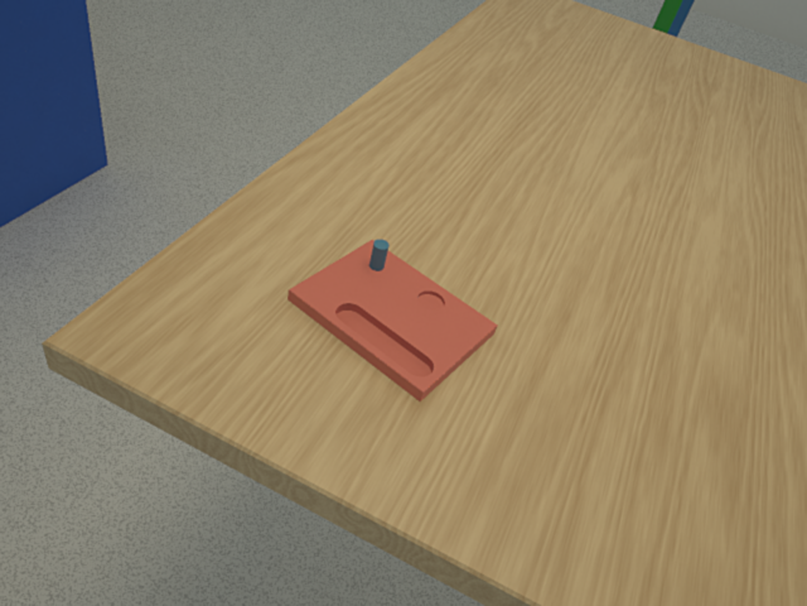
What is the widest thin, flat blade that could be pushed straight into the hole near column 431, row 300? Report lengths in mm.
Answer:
22
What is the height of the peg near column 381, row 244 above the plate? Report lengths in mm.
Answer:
23
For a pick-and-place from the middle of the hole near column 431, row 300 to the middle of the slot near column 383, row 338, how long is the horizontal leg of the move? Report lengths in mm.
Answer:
60
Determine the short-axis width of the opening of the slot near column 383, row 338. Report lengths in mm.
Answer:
22
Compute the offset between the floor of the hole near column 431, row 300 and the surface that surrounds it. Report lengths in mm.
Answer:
4
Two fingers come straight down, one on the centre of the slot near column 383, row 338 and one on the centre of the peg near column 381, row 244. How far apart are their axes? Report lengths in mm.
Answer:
79
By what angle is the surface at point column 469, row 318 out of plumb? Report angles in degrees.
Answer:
90
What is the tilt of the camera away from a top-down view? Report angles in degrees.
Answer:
47
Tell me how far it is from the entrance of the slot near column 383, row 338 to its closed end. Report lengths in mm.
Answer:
8
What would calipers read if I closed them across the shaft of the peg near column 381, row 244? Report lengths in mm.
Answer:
13
